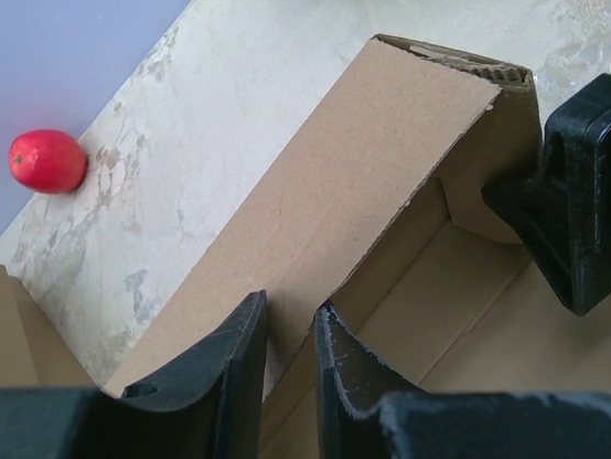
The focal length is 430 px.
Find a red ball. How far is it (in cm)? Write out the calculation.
Position in the image: (46, 159)
Edges: (47, 129), (47, 193)
Size in the image = 193 - 129 = 64 px
Actual size ≈ 7.4 cm
Distance from the camera = focal length · actual size / size in the image = 430 · 7.4 / 64 = 49.7 cm
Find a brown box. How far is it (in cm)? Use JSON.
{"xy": [367, 216], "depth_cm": 13.6}
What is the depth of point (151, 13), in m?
0.516
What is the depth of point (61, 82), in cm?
50.7
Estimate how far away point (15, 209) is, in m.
0.577
